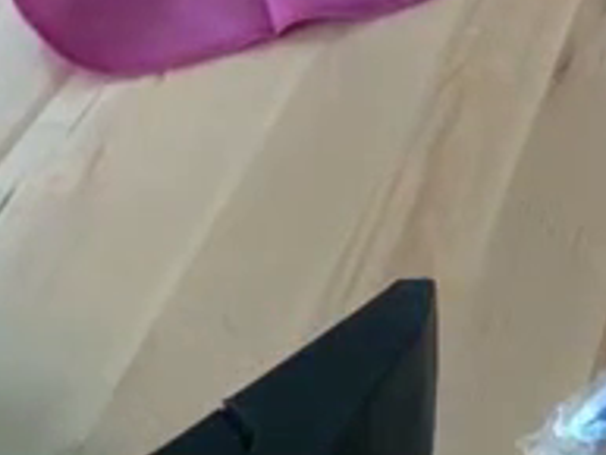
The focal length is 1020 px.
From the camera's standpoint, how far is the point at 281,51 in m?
0.401

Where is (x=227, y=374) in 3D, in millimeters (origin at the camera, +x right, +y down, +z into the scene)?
(-20, 43, 316)

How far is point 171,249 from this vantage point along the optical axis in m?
0.350

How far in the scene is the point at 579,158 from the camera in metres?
0.339

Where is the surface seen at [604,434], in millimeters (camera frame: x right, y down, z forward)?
(83, 57, 272)

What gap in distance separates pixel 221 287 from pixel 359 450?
262 mm

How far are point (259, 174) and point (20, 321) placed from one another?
0.289 ft

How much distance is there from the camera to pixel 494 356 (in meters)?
0.299

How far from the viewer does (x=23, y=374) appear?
0.330 metres

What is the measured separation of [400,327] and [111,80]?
330 mm

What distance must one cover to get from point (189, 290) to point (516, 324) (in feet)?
0.343

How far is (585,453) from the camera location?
10.70 inches

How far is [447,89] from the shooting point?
1.220ft

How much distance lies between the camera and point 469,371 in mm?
298

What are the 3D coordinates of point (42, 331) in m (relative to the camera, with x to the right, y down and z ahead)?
(-0.078, 0.031, 0.340)

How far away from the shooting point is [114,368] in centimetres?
32.5

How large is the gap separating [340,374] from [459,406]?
214mm

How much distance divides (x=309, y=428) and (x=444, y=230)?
26.0 cm
